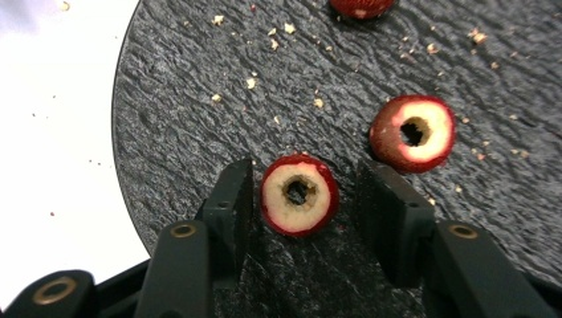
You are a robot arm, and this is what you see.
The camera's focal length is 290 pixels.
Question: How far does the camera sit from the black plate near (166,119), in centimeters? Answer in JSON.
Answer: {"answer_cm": 12.6}

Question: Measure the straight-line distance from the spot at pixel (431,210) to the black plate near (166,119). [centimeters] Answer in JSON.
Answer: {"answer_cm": 10.8}

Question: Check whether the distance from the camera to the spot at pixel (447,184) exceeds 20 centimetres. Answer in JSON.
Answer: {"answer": false}

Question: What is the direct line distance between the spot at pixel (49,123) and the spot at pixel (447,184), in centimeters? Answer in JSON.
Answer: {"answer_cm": 19.7}

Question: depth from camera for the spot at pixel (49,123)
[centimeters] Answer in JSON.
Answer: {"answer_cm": 15.4}

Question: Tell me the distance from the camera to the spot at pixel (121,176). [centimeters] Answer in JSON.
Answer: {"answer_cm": 12.0}

